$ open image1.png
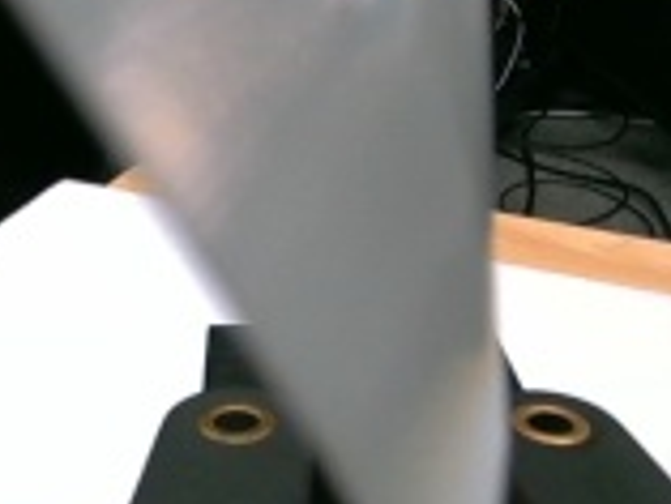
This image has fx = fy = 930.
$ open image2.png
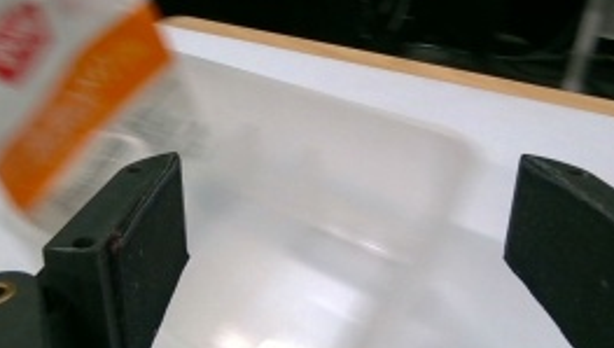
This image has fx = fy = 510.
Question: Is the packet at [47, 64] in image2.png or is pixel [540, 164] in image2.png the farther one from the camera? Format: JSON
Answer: {"value": "packet at [47, 64] in image2.png"}

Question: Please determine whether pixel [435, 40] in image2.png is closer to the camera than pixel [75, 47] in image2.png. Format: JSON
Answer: {"value": false}

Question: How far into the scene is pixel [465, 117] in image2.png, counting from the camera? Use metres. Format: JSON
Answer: {"value_m": 0.421}

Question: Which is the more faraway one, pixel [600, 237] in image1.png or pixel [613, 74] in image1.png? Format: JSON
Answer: {"value": "pixel [613, 74] in image1.png"}

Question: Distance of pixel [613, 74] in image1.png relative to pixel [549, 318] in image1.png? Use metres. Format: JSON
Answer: {"value_m": 1.460}

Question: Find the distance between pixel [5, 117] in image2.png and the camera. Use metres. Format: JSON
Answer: {"value_m": 0.240}

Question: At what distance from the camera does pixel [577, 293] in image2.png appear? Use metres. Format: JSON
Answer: {"value_m": 0.083}

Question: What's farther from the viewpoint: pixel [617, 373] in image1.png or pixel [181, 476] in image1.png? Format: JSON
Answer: {"value": "pixel [617, 373] in image1.png"}

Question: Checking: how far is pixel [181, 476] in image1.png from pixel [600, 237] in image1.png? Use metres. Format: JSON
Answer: {"value_m": 0.425}

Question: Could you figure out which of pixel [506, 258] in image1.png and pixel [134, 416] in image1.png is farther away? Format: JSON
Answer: {"value": "pixel [506, 258] in image1.png"}

